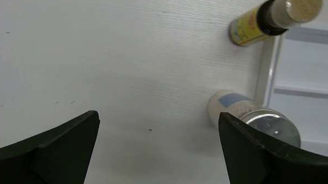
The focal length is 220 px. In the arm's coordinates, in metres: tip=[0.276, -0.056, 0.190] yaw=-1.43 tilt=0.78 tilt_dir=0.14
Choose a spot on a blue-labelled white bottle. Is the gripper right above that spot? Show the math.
Blue-labelled white bottle: at (252, 118)
Going straight down, the gripper lands at: (162, 90)
Offset right in the image: about 0.078 m
Offset up in the image: about -0.008 m
Image right, in the arm's axes = (cos(yaw), sin(yaw)) = (cos(-1.43), sin(-1.43)) = (0.140, -0.990)
Image up, in the arm's axes = (-sin(yaw), cos(yaw)) = (0.990, 0.140)
Move = offset right * image right + offset up * image up = 0.078 * (0.140, -0.990) + (-0.008) * (0.990, 0.140) = (0.003, -0.078) m
Goal = tip + move = (0.276, -0.056) + (0.003, -0.078) = (0.279, -0.134) m
Length of the move = sqrt(0.003^2 + (-0.078)^2) = 0.078 m
Lined up (within 0.02 m)? 0.078 >= 0.02, so no
